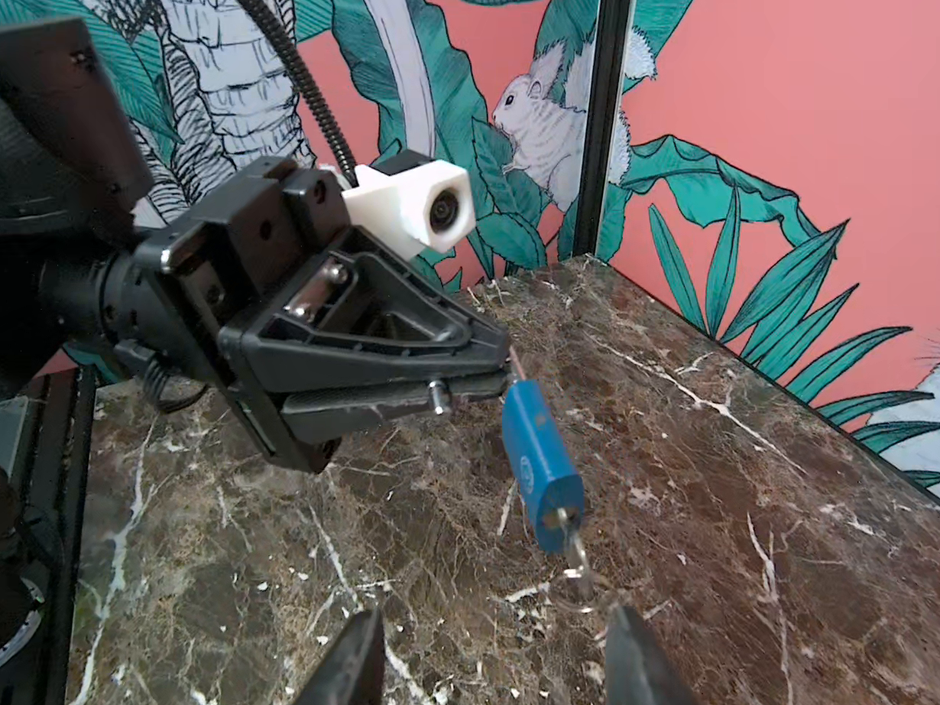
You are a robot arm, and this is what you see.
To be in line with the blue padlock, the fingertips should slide 1.6 cm to the right.
